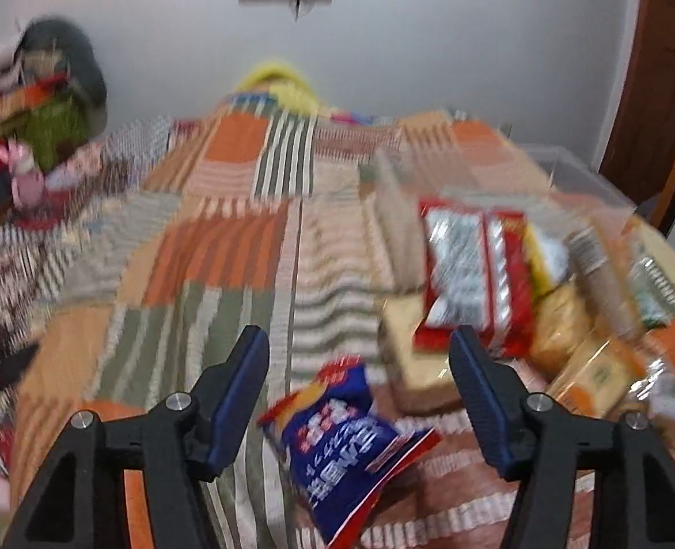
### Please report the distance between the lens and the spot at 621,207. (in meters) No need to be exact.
0.26 m from the camera.

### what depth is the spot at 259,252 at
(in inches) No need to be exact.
I'd say 14 in.

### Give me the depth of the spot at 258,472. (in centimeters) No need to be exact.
The camera is 19 cm from the spot at 258,472.

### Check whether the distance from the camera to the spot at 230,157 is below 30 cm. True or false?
False.

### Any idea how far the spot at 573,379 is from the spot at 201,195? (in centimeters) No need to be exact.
Around 57 cm.

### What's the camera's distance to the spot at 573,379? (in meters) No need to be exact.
0.16 m, roughly.

